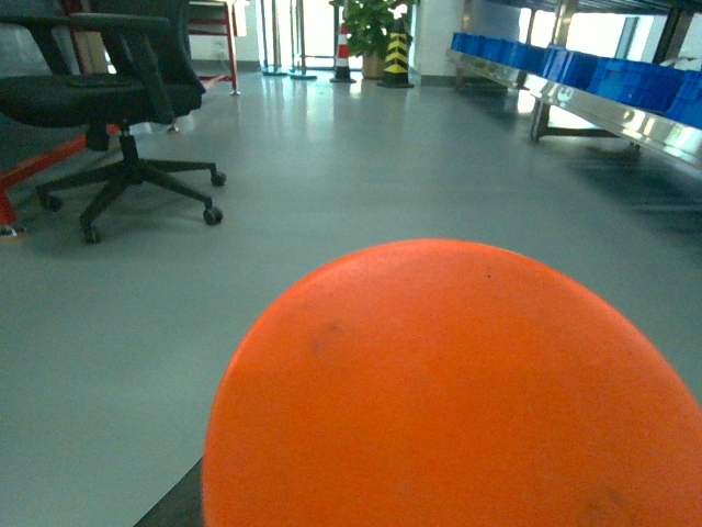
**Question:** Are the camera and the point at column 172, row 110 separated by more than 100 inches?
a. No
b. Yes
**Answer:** a. No

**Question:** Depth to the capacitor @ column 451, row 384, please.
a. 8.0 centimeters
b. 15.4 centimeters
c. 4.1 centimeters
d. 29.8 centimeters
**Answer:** a. 8.0 centimeters

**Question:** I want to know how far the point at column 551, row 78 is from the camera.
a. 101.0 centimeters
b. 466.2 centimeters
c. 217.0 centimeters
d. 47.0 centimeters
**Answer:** c. 217.0 centimeters

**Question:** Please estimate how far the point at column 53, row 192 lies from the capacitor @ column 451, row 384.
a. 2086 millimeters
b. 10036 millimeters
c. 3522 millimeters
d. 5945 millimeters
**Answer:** a. 2086 millimeters

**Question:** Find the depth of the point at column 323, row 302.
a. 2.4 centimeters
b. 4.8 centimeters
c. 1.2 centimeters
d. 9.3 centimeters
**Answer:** d. 9.3 centimeters

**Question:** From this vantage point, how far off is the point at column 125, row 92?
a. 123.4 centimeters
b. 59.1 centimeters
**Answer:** a. 123.4 centimeters

